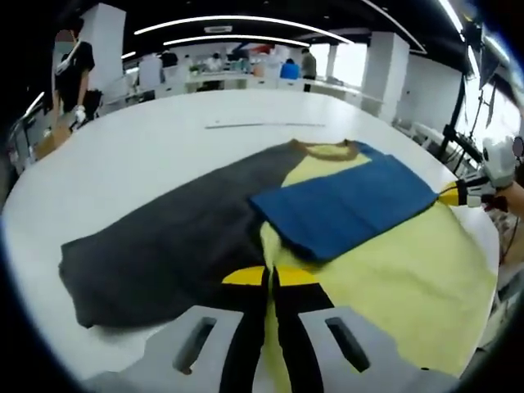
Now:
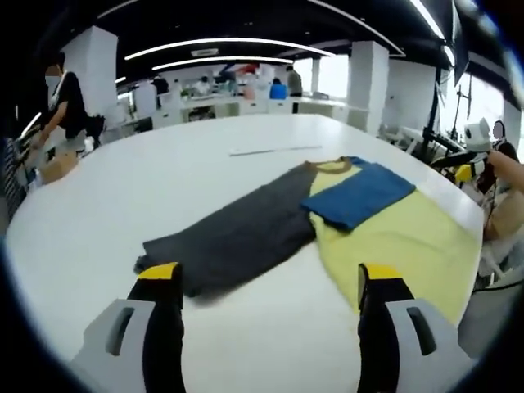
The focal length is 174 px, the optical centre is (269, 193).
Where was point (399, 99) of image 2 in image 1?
[416, 95]
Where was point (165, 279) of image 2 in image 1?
on the gripper
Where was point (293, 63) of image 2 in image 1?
[309, 47]
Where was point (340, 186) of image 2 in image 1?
[338, 180]
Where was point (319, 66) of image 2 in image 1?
[336, 52]
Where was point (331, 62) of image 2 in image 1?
[348, 49]
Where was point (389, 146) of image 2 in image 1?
[405, 139]
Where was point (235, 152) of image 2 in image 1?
[211, 125]
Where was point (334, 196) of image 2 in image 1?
[325, 196]
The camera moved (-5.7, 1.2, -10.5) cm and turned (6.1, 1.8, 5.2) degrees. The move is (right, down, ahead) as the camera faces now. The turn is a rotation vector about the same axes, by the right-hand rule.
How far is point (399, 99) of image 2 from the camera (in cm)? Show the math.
In image 1: (416, 95)
Lens distortion: too large to triangulate
Depth by eye ≈ 301.1 cm
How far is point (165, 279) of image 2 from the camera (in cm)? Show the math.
In image 1: it moves with the camera, so can't triangulate
Depth by eye ≈ 7.9 cm
